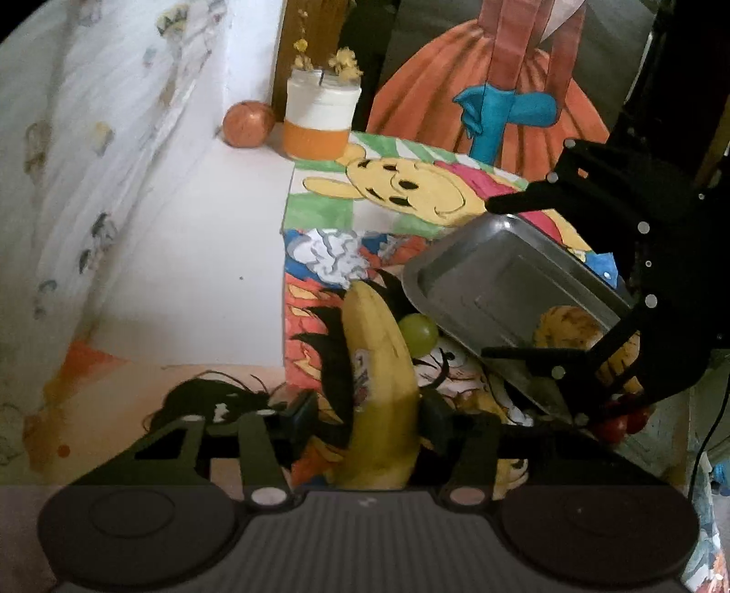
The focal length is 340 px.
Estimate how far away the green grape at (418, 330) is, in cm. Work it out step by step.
True size ~ 2.5 cm
Edge pixels: (412, 314), (428, 353)
Size in pixels = sqrt((428 - 412)**2 + (353 - 314)**2) = 42 px
Depth = focal length * true size / size in pixels = 340 * 2.5 / 42 = 20.2 cm
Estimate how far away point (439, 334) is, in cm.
21.5
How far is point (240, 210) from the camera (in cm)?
26.0
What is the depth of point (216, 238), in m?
0.231
